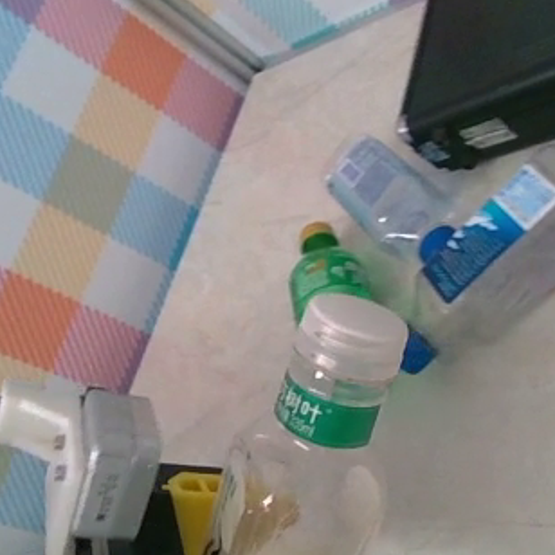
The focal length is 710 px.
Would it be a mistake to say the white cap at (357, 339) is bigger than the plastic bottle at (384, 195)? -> yes
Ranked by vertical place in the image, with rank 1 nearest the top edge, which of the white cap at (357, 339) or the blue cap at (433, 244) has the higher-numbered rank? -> the white cap
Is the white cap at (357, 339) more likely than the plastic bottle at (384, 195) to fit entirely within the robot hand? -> yes
